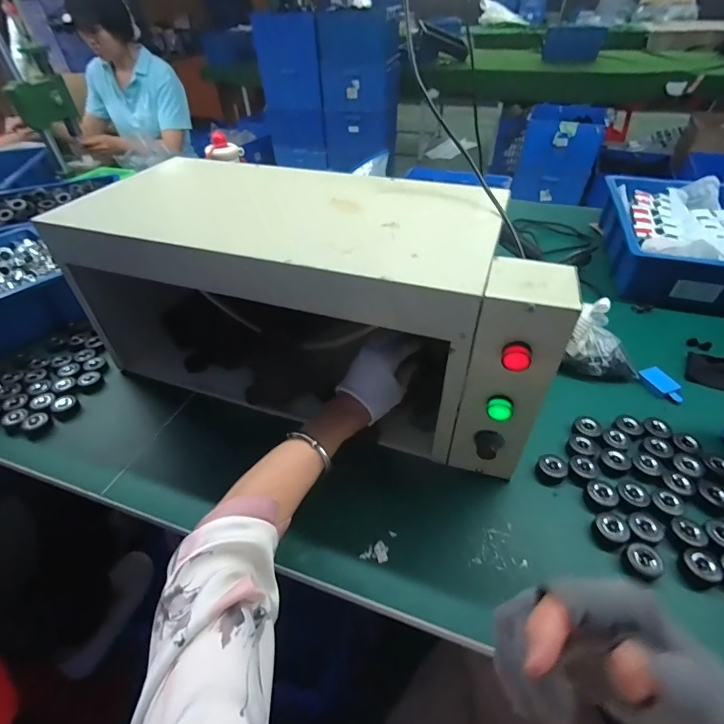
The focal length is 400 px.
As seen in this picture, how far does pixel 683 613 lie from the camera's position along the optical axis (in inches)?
16.79

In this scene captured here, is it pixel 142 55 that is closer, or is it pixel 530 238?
pixel 530 238

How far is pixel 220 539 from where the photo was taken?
0.360 metres

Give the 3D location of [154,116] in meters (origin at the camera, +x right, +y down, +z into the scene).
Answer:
(-0.801, -0.947, 1.557)

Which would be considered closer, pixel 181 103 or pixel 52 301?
pixel 52 301

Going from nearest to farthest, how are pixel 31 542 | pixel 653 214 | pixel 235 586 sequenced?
1. pixel 235 586
2. pixel 31 542
3. pixel 653 214

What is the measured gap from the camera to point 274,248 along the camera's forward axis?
0.462 m

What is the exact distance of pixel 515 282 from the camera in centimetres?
39.6

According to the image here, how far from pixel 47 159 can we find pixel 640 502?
188.5 centimetres

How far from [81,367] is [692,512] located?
3.092 ft

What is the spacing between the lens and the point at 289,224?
503 millimetres

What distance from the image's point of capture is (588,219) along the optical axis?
1.114 meters

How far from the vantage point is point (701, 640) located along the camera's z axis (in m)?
0.411

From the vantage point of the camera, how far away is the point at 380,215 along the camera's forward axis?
523 mm

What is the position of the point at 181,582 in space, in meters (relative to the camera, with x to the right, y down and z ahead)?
(-0.148, 0.181, 0.332)

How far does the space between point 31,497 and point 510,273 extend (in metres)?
0.919

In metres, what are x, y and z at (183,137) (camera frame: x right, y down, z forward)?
(-0.716, -0.902, 1.623)

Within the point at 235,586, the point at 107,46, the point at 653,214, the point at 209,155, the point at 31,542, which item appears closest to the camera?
the point at 235,586

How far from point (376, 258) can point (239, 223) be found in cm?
19.9

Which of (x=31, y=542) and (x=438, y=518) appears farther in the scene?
(x=31, y=542)

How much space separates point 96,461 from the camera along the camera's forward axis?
0.579 meters

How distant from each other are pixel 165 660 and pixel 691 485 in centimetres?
60.9

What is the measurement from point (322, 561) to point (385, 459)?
15.7 cm
